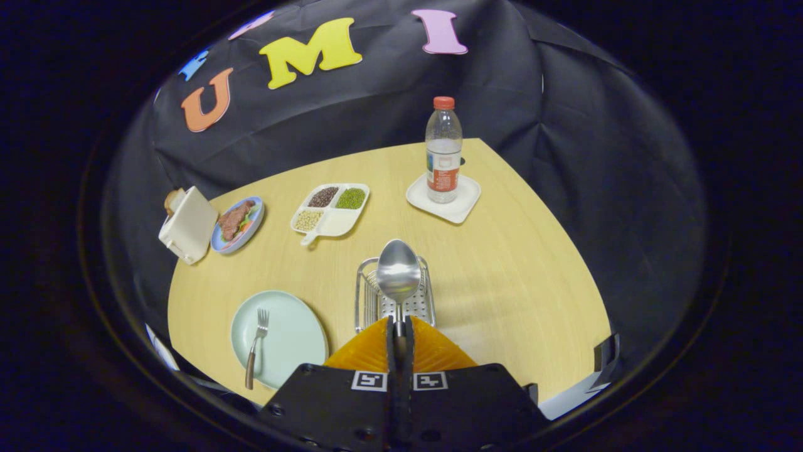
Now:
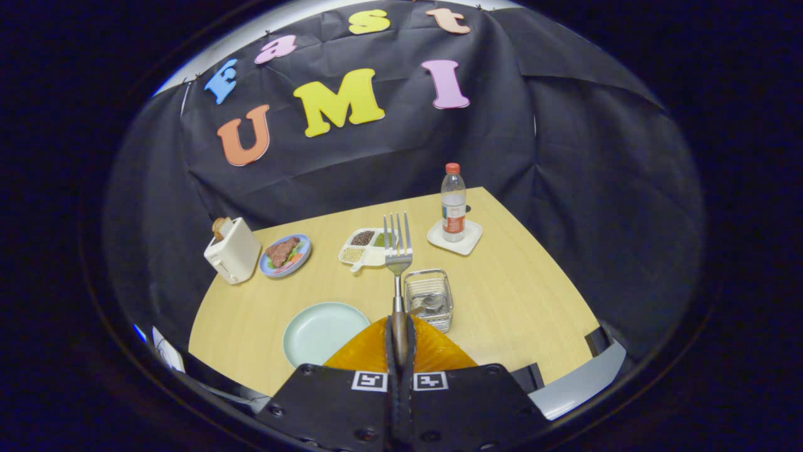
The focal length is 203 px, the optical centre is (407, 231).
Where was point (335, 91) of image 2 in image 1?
[305, 42]
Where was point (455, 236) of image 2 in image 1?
[444, 196]
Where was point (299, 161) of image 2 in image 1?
[261, 115]
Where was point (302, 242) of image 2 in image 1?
[256, 206]
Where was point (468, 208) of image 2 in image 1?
[462, 160]
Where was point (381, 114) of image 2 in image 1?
[358, 58]
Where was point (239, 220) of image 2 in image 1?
[192, 189]
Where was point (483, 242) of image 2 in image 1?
[482, 205]
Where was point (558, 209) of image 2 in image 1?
[562, 175]
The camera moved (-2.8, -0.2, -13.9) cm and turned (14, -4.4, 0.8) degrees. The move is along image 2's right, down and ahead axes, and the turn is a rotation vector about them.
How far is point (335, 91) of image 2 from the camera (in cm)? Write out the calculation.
In image 1: (305, 42)
Lens distortion: too large to triangulate
Depth: about 59.4 cm
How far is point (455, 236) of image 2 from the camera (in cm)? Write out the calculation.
In image 1: (444, 196)
Lens distortion: small
Corrected for the turn = (444, 196) rotated by (-14, 4.4, -0.8) degrees = (460, 245)
Parallax in y = 245 - 236 = 9 px, too small to triangulate
Depth: about 51.1 cm
